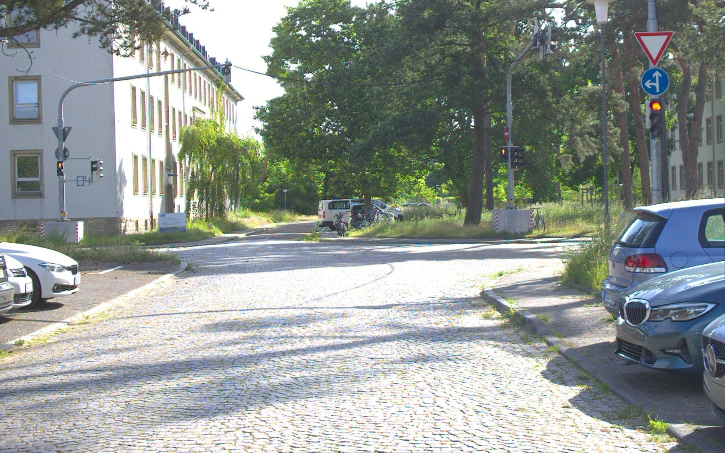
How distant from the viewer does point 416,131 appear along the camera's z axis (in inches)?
2105

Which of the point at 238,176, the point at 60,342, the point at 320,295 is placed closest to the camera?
the point at 60,342

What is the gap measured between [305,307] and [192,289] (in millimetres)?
5849

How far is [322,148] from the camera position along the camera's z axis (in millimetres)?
68896

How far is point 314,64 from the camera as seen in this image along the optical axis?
2916 inches

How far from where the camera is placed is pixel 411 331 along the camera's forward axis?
15093 mm

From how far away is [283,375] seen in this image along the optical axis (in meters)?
11.3

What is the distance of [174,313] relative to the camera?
18536 mm

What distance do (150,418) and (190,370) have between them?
103 inches

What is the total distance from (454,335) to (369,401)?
5.03 metres

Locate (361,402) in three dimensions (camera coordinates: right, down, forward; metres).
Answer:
(0.01, 1.35, 9.70)

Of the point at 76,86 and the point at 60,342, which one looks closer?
the point at 60,342

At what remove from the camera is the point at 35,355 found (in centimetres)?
1409

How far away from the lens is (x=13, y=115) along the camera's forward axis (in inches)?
2390

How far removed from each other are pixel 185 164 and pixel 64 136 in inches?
766

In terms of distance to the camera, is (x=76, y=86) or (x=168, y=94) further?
(x=168, y=94)

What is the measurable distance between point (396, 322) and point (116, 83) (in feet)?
152

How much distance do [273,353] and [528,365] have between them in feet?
8.44

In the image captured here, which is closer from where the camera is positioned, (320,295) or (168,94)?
(320,295)

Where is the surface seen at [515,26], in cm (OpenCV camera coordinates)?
(634, -791, 5263)

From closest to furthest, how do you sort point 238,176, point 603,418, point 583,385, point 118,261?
1. point 603,418
2. point 583,385
3. point 118,261
4. point 238,176

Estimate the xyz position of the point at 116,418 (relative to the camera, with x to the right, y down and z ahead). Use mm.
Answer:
(-1748, 1399, 9269)

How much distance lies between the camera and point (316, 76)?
7377 centimetres
